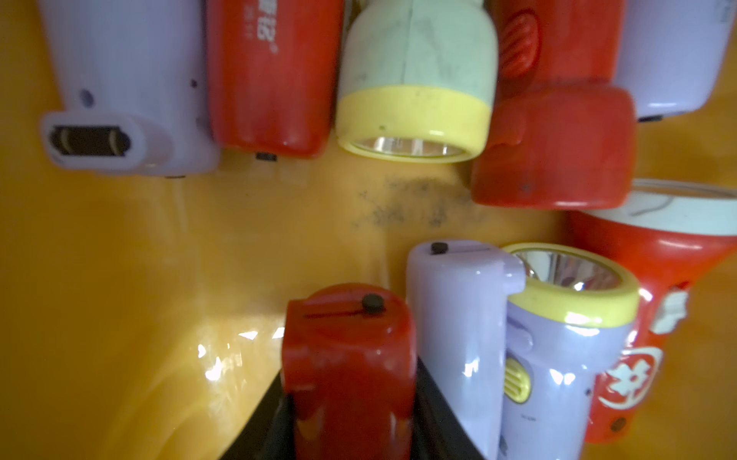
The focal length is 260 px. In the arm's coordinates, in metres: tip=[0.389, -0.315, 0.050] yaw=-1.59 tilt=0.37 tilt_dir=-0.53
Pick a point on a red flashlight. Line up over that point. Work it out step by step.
Red flashlight: pixel (349, 347)
Going straight down, the gripper lands at: (358, 369)
Error right in the picture ≈ -0.006 m
Error up in the picture ≈ 0.025 m
Picture right, in the arm's axes = (cos(yaw), sin(yaw)) = (cos(-1.59), sin(-1.59)) = (-0.019, -1.000)
Picture up, in the arm's axes = (-sin(yaw), cos(yaw)) = (1.000, -0.019)
Move = error right × picture right + error up × picture up = -0.006 × (-0.019, -1.000) + 0.025 × (1.000, -0.019) = (0.025, 0.006) m
New position = tip + move = (0.389, -0.315) + (0.025, 0.006) = (0.414, -0.309) m
Distance to move = √(0.025² + 0.006²) = 0.026 m
Lined up before moving (within 0.02 m)? 0.026 ≥ 0.02, so no
